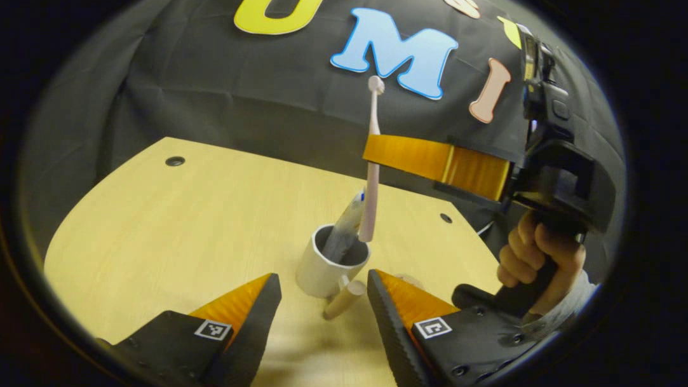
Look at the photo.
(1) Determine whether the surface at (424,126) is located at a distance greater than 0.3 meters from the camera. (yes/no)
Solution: Yes.
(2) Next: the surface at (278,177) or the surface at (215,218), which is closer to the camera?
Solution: The surface at (215,218).
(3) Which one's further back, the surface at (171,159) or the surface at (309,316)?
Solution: The surface at (171,159).
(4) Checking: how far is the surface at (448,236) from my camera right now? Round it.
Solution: 0.59 meters.
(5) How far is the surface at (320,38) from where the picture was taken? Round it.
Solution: 0.43 meters.
